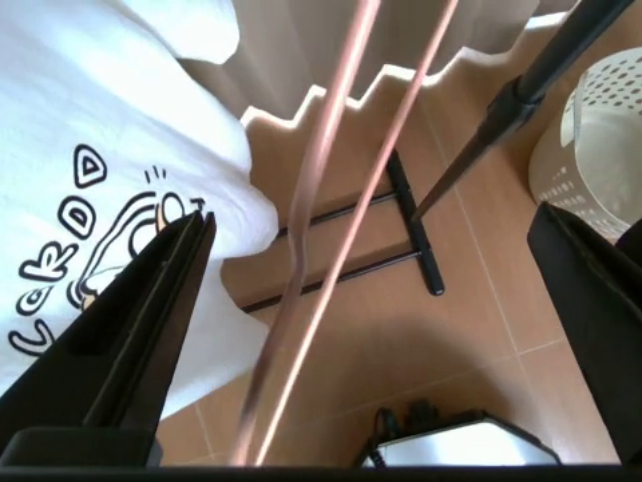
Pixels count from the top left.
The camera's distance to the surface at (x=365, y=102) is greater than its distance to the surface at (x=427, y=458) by 0.34 metres.
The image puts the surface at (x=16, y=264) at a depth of 0.28 metres.
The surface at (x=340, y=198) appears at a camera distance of 1.16 metres.
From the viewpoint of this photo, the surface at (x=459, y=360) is 1.10 metres away.
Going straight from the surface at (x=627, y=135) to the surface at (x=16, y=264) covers 1.29 metres.
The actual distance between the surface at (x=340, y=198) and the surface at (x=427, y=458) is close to 0.65 metres.
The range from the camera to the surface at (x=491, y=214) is 1.12 metres.
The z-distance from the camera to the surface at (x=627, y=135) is 1.07 metres.
